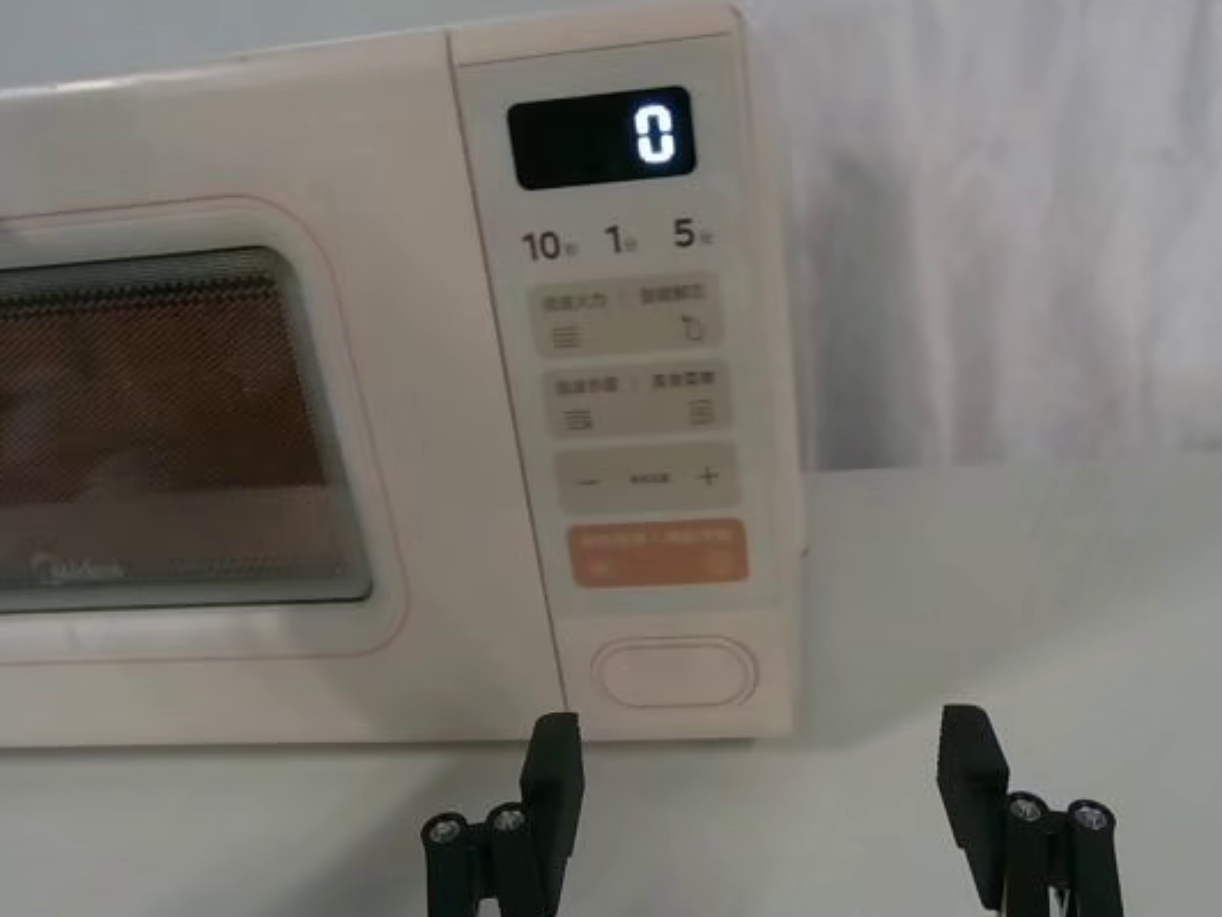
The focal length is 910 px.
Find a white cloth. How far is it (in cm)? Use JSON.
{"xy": [1124, 187], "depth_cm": 58.6}
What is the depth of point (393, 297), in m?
0.278
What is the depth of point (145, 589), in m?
0.331
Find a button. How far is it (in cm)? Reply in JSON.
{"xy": [660, 672], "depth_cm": 31.3}
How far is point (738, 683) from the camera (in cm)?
31.2
